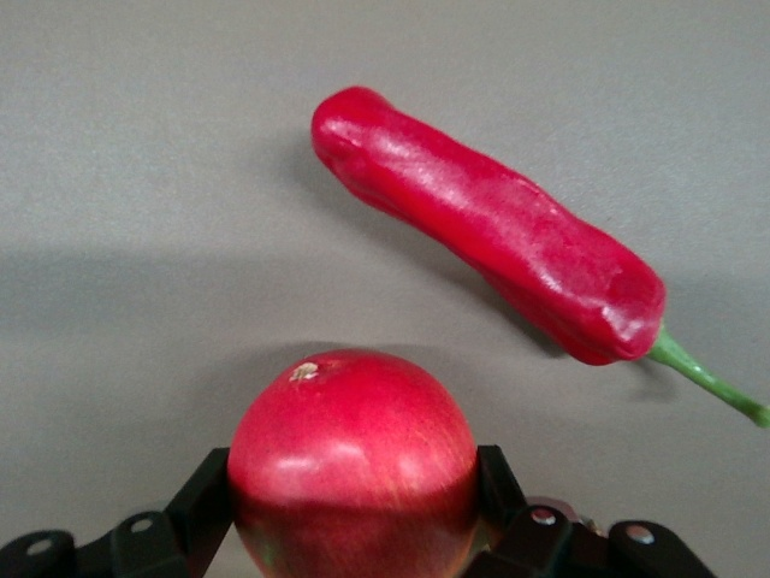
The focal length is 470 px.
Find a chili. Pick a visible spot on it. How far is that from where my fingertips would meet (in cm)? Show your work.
Where the fingertips would meet: at (357, 460), depth ≈ 16.4 cm
Chili: at (575, 282), depth ≈ 14.7 cm
Ahead = object depth - fingertip depth = 14.7 - 16.4 = -1.7 cm
Right of the fingertips ≈ 7.0 cm
Down from the fingertips ≈ -6.2 cm
Distance = √(ahead² + right² + down²) = √((-1.7)² + 7.0² + (-6.2)²) = 9.5 cm
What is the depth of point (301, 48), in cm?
16.8
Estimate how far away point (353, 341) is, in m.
0.18
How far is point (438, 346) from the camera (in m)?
0.18
